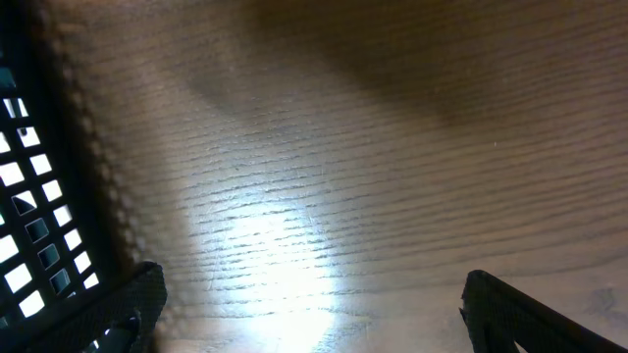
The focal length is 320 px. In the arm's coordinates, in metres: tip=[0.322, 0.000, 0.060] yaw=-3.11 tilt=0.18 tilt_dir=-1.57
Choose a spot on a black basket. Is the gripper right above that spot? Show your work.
Black basket: at (29, 197)
Spot straight below the gripper: (310, 206)
Gap right in the picture ~ -0.118 m
Gap up in the picture ~ 0.014 m
Picture right, in the arm's axes = (cos(yaw), sin(yaw)) = (cos(-3.11), sin(-3.11)) = (-1.000, -0.032)
Picture up, in the arm's axes = (-sin(yaw), cos(yaw)) = (0.032, -1.000)
Move = gap right * picture right + gap up * picture up = -0.118 * (-1.000, -0.032) + 0.014 * (0.032, -1.000) = (0.118, -0.010) m
Target = tip + move = (0.322, 0.000) + (0.118, -0.010) = (0.440, -0.010) m
Length of the move = sqrt(0.118**2 + (-0.010)**2) = 0.118 m
Lined up (within 0.02 m)? 0.118 >= 0.02, so no
